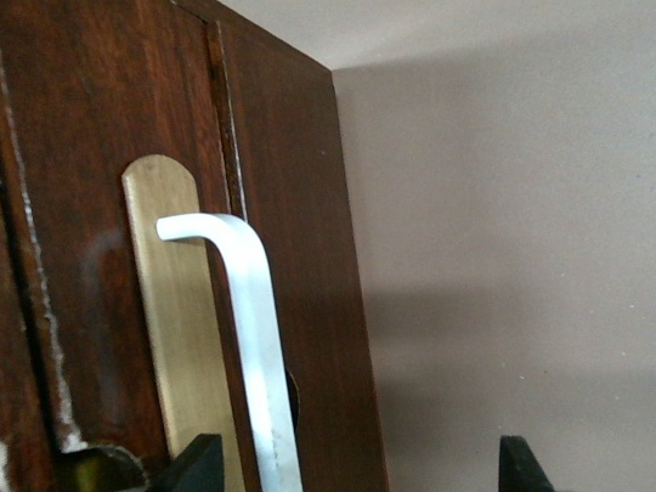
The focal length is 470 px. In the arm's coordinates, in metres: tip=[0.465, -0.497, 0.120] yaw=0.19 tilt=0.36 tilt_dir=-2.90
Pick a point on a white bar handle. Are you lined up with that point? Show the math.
White bar handle: at (259, 374)
Going straight down, the gripper lands at: (450, 361)
Error right in the image ~ -0.021 m
Error up in the image ~ 0.037 m, after correcting for the viewing angle (in raw pixels, the point is below the landing spot)
Image right, in the arm's axes = (cos(yaw), sin(yaw)) = (cos(0.19), sin(0.19)) = (0.982, 0.189)
Image up, in the arm's axes = (-sin(yaw), cos(yaw)) = (-0.189, 0.982)
Move = error right * image right + error up * image up = -0.021 * (0.982, 0.189) + 0.037 * (-0.189, 0.982) = (-0.028, 0.032) m
Target = tip + move = (0.465, -0.497) + (-0.028, 0.032) = (0.437, -0.465) m
Length of the move = sqrt((-0.028)**2 + 0.032**2) = 0.043 m
Lined up (within 0.02 m)? 0.043 >= 0.02, so no
